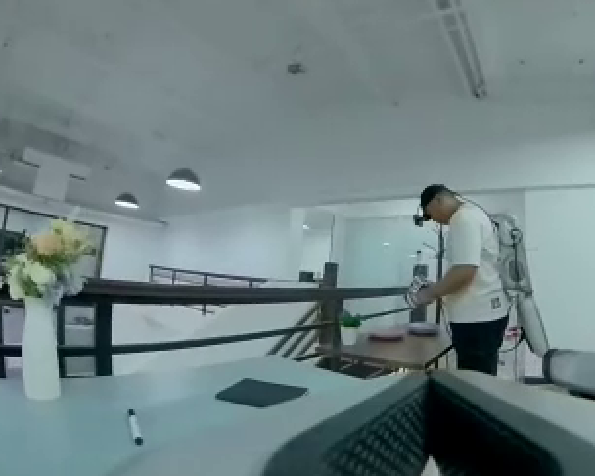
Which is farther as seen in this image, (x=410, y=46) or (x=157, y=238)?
(x=157, y=238)

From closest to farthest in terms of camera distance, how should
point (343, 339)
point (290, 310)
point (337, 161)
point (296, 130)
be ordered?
point (343, 339), point (290, 310), point (337, 161), point (296, 130)

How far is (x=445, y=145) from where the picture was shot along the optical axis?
324.2cm

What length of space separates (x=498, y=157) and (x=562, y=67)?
1.357 m

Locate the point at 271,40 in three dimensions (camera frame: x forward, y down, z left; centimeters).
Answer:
(322.5, -225.7, 45.9)

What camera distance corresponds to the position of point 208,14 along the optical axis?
296.3cm

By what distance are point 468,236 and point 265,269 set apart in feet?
13.711

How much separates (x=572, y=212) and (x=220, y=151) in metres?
5.955

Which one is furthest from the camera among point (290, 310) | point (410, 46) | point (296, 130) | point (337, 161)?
point (296, 130)

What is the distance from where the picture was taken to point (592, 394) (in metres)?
0.092

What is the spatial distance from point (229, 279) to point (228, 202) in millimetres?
1370

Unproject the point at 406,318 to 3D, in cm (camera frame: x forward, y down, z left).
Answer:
(329.3, 98.2, -123.5)

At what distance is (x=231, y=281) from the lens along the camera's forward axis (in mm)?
5790

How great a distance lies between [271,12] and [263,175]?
269.0 centimetres

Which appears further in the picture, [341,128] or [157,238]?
[157,238]

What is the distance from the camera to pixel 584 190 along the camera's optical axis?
2.098m

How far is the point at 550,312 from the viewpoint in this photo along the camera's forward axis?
2267 mm

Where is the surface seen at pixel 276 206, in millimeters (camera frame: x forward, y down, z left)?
(5122, -516, 349)

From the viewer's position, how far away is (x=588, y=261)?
2.036 m

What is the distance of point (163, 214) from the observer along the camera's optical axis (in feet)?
21.905

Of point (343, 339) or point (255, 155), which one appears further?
point (255, 155)

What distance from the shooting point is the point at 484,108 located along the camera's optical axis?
2939mm

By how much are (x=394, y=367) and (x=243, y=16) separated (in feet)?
11.668
